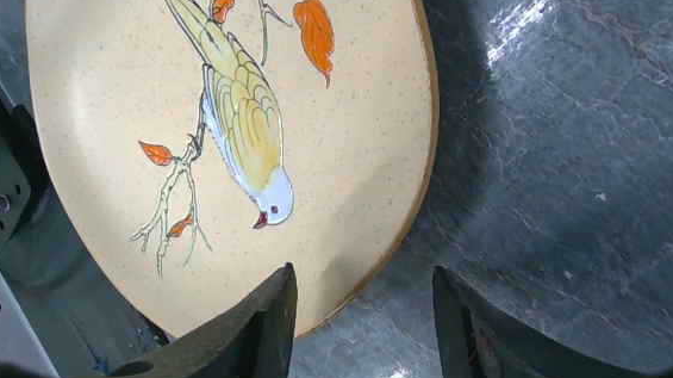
- lateral correction for the plate near (234, 81): left
- the plate near (234, 81) depth along approach from fingertips: 2.9 inches
